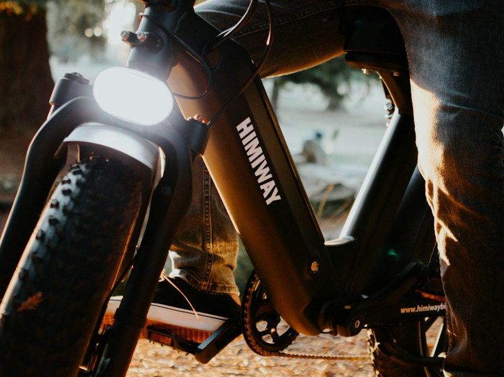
Q1. How wide is the black sneaker near <189, 310> where the fingers would close on it?
A1. Close to 9 centimeters.

